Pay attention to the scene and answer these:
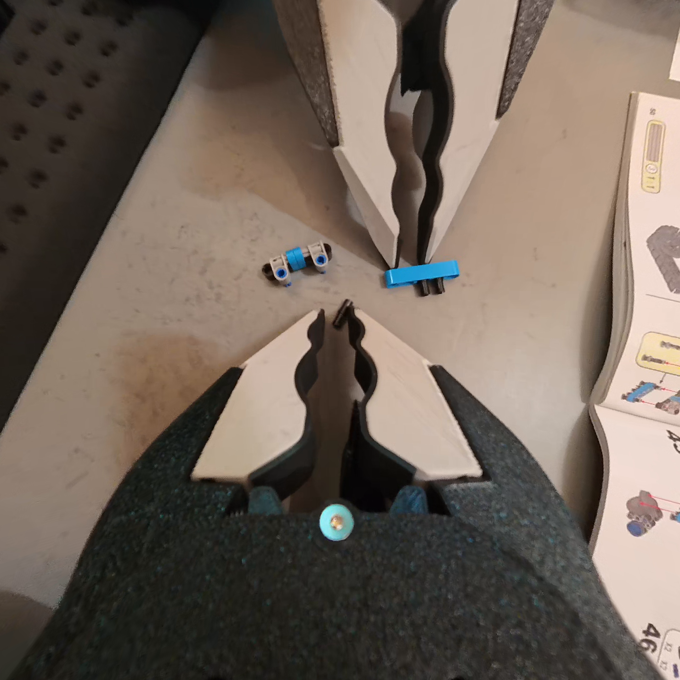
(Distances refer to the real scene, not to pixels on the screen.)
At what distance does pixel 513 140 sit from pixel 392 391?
0.179 m

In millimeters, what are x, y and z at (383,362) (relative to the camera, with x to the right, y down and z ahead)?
(15, 8, 97)

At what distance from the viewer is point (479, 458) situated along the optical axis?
0.066 m

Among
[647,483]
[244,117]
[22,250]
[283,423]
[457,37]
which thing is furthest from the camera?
[244,117]

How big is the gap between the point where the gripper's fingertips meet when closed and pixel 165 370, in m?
0.100

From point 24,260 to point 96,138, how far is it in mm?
77

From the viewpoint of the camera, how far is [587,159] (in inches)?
6.47

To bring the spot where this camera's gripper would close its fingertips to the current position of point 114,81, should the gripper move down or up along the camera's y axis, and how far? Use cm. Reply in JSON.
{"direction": "up", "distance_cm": 13.0}

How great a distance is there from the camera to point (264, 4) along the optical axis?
0.188 metres

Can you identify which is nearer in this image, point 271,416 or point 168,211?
point 271,416

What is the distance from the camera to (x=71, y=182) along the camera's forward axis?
0.154m

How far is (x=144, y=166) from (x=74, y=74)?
0.054 meters

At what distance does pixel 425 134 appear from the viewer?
0.142 metres

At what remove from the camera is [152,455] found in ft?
0.220

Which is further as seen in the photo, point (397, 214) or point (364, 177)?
point (397, 214)

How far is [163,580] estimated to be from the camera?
0.146 feet

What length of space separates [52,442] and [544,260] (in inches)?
11.10

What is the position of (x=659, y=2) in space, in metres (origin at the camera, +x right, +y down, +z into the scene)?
(0.198, -0.209, 0.177)

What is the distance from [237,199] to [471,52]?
128 mm

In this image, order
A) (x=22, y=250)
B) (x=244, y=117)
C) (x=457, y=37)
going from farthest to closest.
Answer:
(x=244, y=117), (x=22, y=250), (x=457, y=37)

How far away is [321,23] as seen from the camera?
0.300 ft

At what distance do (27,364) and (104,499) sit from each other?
84 millimetres

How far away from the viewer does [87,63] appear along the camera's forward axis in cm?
16.1

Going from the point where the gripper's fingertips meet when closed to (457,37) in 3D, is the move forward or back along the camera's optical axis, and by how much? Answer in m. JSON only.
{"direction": "back", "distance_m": 0.056}

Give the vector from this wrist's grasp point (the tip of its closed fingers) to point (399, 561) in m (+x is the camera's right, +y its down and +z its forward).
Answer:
(0.011, 0.051, -0.106)

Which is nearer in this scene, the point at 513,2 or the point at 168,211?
the point at 513,2

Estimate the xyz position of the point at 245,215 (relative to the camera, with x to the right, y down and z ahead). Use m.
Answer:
(-0.056, -0.073, 0.167)
